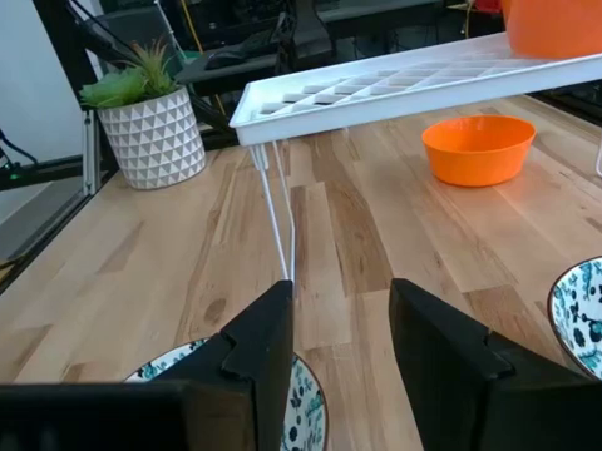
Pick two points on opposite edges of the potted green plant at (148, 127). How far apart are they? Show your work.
Physical size ~ 17.5 cm
Opposite edges: (122, 71), (175, 182)
Size in the image = sqrt((175 - 122)**2 + (182 - 71)**2) = 123 px
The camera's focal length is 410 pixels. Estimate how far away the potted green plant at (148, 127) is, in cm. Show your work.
Depth = focal length * physical size / size in the image = 410 * 17.5 / 123 = 58.3 cm
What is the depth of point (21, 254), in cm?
49.1
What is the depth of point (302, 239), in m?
0.419
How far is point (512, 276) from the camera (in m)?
0.314
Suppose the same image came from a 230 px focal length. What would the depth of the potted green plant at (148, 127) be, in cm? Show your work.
Depth = focal length * physical size / size in the image = 230 * 17.5 / 123 = 32.7 cm
